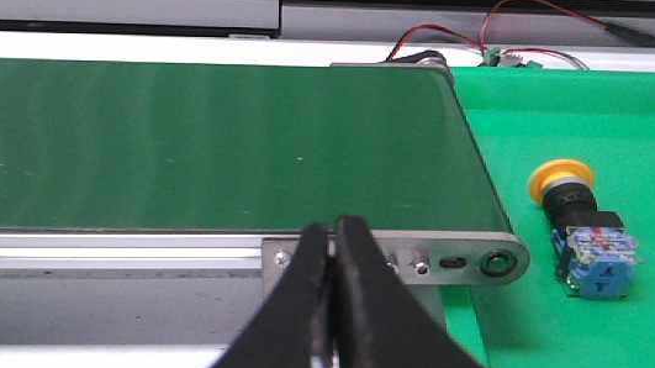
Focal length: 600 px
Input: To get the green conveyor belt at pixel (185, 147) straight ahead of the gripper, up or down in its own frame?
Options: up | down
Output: down
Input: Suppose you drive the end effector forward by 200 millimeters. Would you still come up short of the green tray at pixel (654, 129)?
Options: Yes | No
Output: Yes
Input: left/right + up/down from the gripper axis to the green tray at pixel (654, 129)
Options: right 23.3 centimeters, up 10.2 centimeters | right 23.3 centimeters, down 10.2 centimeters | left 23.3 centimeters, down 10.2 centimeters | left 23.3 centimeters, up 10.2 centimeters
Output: right 23.3 centimeters, down 10.2 centimeters
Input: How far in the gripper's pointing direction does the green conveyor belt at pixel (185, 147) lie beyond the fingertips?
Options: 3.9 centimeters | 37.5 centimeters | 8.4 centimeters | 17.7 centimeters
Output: 17.7 centimeters
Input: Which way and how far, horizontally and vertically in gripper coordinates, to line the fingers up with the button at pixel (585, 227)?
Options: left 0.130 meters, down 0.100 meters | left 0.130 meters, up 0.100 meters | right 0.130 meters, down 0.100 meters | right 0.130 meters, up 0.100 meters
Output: right 0.130 meters, down 0.100 meters
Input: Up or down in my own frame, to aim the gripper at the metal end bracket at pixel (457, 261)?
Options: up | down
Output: down
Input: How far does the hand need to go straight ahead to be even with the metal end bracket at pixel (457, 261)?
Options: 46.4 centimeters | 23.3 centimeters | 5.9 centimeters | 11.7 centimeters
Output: 11.7 centimeters
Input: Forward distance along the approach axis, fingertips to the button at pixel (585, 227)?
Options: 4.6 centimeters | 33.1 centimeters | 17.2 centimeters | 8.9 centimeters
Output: 17.2 centimeters
